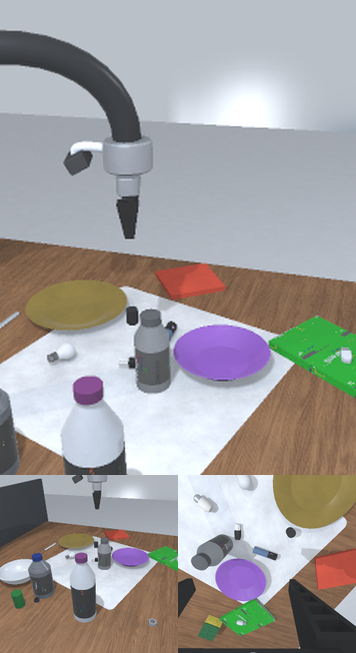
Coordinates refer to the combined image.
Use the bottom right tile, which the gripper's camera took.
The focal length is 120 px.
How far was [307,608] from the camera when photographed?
0.226 ft

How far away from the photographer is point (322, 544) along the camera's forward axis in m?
0.303

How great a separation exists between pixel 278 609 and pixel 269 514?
1.037 ft

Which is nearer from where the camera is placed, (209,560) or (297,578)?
(209,560)

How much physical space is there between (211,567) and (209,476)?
8.81 inches

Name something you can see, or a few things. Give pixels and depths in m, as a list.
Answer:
- plug (237,531): 0.282 m
- bulb (244,481): 0.224 m
- cap (290,532): 0.266 m
- plate (240,579): 0.357 m
- bottle (212,552): 0.221 m
- battery (264,553): 0.301 m

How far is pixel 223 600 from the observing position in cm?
40.4

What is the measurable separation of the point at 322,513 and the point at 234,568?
26.6 centimetres

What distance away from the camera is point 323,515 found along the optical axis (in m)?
0.262

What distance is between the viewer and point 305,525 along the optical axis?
26.7cm

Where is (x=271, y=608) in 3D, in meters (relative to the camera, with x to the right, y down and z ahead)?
(0.015, 0.160, 0.414)

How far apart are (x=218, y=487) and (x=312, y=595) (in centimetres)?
29.2

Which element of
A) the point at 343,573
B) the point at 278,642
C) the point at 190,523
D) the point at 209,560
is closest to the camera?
the point at 209,560

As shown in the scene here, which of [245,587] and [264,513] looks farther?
[245,587]

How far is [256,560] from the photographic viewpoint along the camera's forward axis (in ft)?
1.085

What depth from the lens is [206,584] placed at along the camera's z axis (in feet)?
1.230

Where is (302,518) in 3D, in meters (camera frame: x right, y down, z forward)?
(0.080, -0.104, 0.265)

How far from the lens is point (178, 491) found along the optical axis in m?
0.260
